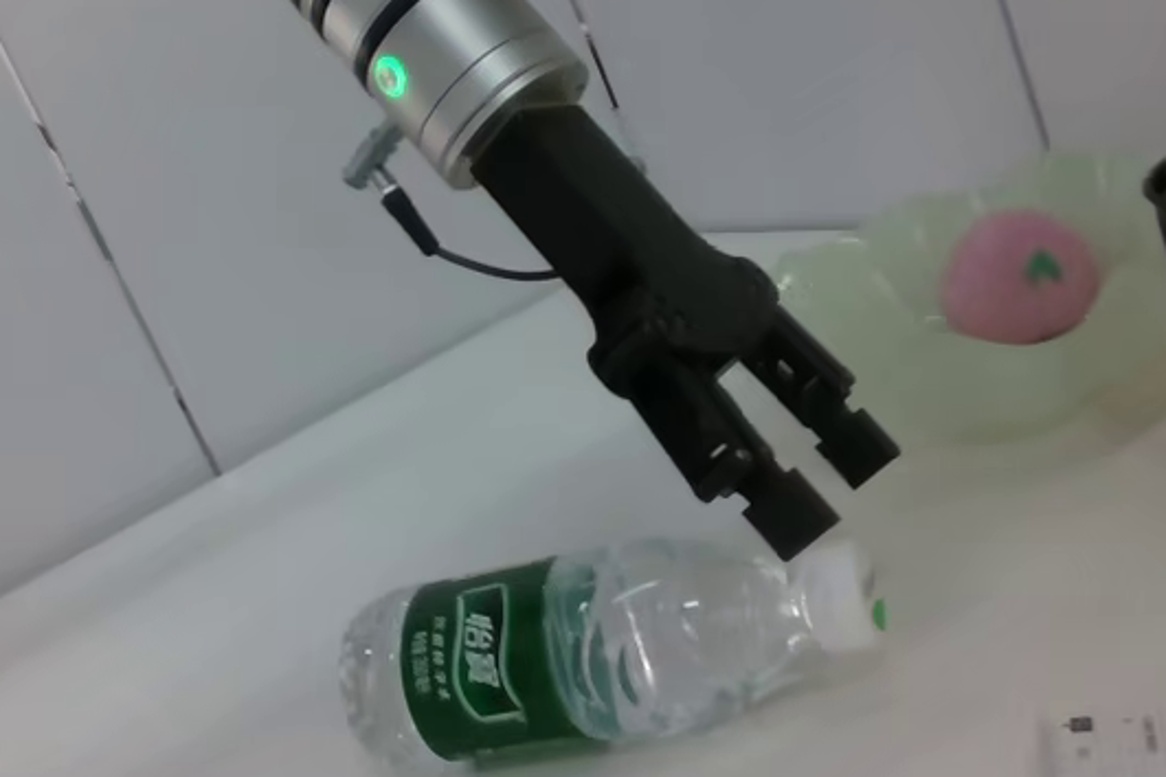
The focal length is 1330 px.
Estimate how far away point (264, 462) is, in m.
0.913
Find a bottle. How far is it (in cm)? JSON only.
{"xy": [644, 639], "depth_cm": 40.3}
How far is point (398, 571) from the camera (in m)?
0.641
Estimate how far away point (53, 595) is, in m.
0.820
